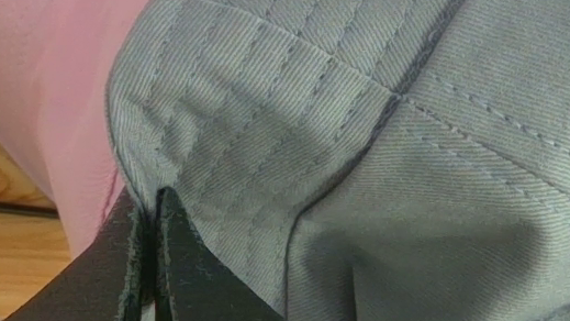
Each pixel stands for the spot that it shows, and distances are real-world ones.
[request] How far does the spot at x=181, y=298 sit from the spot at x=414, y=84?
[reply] From the spot at x=414, y=84 to the spot at x=181, y=298 it is 76 millimetres.
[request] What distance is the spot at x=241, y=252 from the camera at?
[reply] From where the picture was taken, the spot at x=241, y=252 is about 155 millimetres away.
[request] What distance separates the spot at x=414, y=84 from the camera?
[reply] The camera depth at the spot at x=414, y=84 is 147 millimetres.
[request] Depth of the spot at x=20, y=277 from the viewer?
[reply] Relative to the camera, the spot at x=20, y=277 sits at a depth of 317 millimetres.
